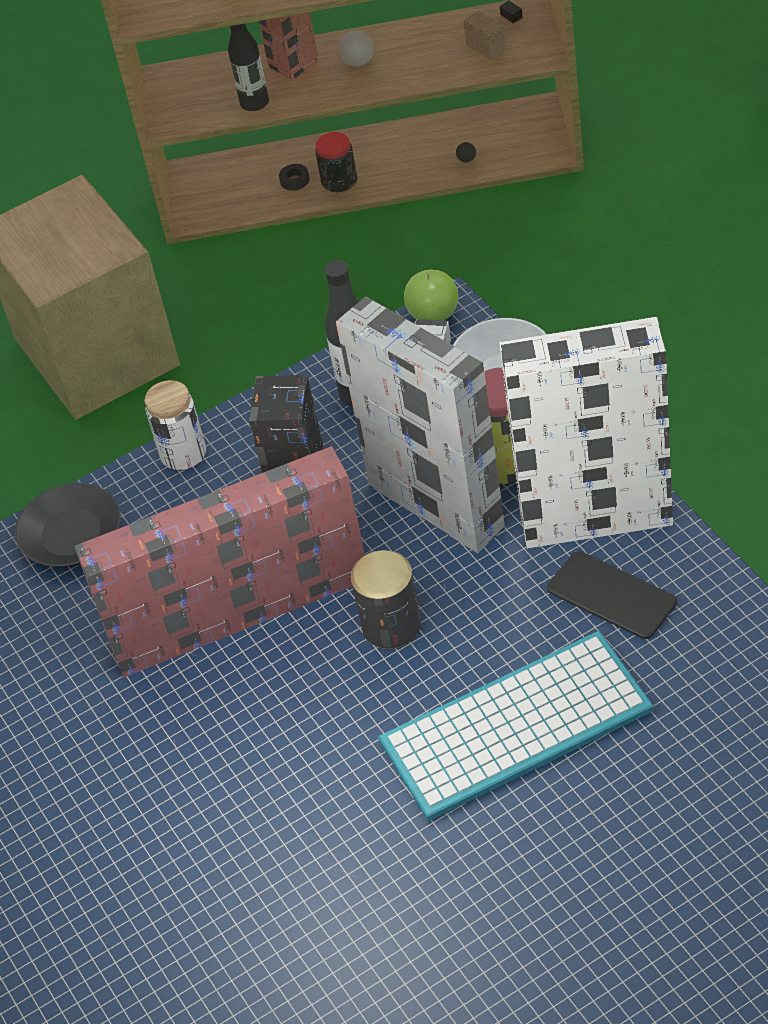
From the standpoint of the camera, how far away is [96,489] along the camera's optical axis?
2.927m

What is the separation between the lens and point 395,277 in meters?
4.507

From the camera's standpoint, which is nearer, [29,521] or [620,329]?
[620,329]

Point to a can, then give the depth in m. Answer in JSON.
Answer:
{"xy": [386, 599], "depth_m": 2.642}

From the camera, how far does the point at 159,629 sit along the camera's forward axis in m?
2.707

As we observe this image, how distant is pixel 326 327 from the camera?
9.503ft

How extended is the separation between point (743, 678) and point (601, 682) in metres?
0.169

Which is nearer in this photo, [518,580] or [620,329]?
[620,329]

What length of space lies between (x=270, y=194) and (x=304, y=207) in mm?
90

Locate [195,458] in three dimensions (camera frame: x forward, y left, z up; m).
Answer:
(2.944, 0.251, 0.071)

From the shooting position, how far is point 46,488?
13.956 feet

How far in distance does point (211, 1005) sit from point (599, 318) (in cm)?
221.8

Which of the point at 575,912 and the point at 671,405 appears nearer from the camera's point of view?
the point at 575,912

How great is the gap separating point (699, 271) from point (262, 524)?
6.522ft

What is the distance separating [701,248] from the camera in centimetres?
444.9

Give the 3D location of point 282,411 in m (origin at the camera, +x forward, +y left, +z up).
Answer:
(2.728, 0.125, 0.124)

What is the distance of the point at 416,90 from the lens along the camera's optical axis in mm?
4449

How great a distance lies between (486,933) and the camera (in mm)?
2454

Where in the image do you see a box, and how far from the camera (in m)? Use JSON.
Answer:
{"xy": [224, 561], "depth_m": 2.666}
